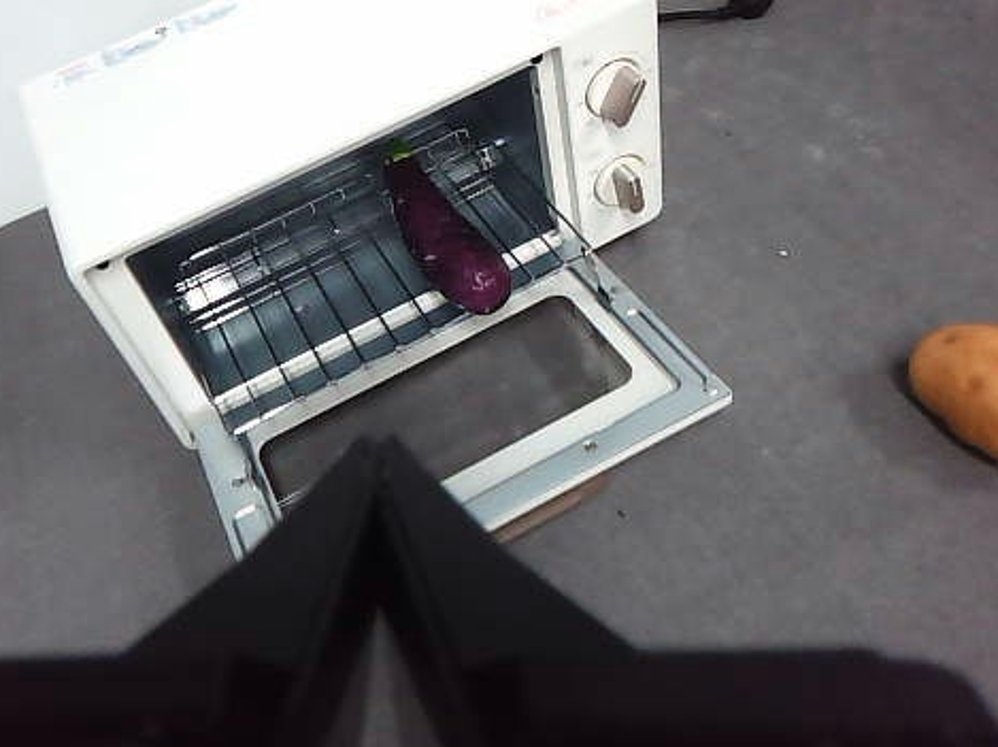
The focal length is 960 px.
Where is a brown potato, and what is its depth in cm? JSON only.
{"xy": [979, 394], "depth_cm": 50.3}
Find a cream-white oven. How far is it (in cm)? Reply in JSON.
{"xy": [318, 39], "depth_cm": 59.9}
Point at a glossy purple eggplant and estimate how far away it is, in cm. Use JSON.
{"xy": [445, 237], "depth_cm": 58.3}
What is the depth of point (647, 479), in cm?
57.1
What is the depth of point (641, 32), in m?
0.559
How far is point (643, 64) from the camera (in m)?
0.575
